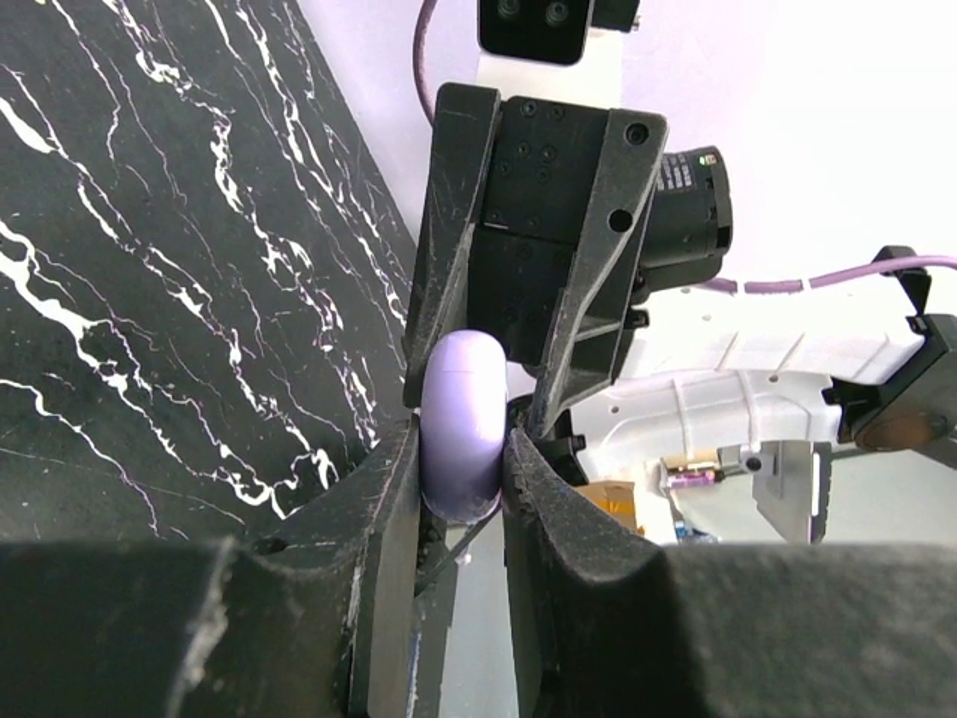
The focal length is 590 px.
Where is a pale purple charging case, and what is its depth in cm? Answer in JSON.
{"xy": [467, 389], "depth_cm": 13.3}
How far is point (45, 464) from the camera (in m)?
0.215
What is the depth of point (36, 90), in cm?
24.5
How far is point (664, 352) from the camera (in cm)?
36.3
